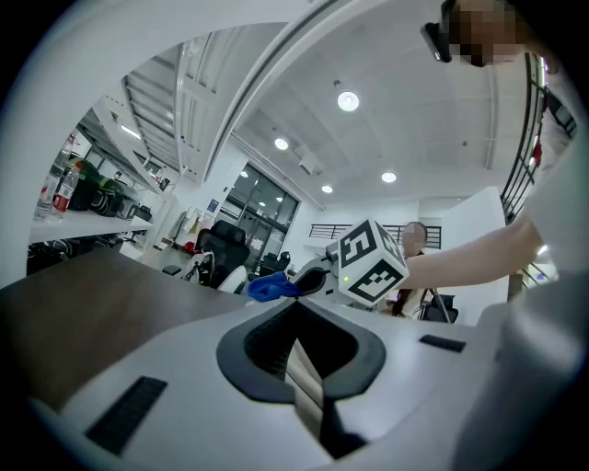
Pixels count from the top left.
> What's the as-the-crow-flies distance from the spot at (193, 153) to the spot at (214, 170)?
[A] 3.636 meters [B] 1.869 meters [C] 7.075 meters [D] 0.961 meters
[B]
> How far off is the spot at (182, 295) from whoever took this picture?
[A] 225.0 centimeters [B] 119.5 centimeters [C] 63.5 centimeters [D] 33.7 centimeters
[D]
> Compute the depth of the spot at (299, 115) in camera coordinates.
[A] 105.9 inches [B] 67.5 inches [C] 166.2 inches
[C]
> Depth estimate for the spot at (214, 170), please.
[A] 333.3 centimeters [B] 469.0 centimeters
[B]
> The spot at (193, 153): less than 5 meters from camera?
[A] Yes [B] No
[A]
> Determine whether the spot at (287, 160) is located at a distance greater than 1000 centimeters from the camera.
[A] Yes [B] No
[B]
